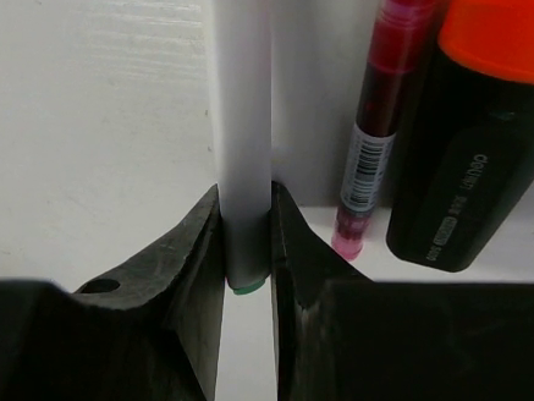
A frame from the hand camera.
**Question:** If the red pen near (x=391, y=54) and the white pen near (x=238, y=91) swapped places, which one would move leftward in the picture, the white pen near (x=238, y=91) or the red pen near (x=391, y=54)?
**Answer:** the red pen

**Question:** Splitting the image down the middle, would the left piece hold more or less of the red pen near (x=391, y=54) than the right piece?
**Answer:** less

